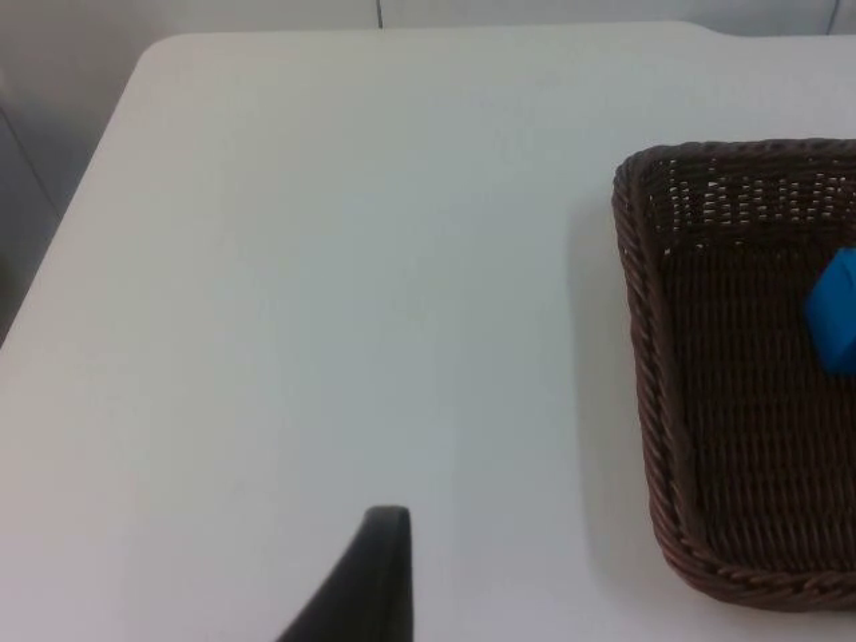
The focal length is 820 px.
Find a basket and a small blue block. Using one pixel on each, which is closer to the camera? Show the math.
Basket: at (729, 228), depth ≈ 52.8 cm
Small blue block: at (831, 306), depth ≈ 45.8 cm
Compare the depths: 45.8 < 52.8
Closer to the camera: small blue block
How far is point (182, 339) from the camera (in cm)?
51.3
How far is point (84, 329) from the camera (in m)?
0.521
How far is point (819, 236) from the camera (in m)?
0.527
